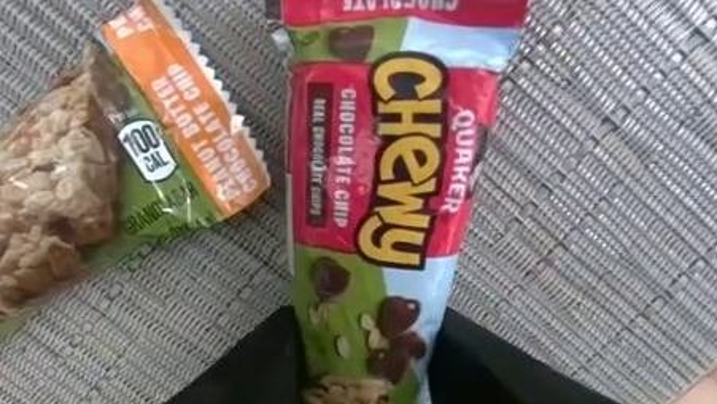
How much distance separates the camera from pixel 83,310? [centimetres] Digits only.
11
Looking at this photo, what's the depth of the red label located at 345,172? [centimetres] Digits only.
8
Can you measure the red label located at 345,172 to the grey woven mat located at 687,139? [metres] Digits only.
0.07
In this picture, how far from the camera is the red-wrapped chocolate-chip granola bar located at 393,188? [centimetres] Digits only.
8
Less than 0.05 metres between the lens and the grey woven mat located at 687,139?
no
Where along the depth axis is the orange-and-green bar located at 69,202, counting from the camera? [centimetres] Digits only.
9
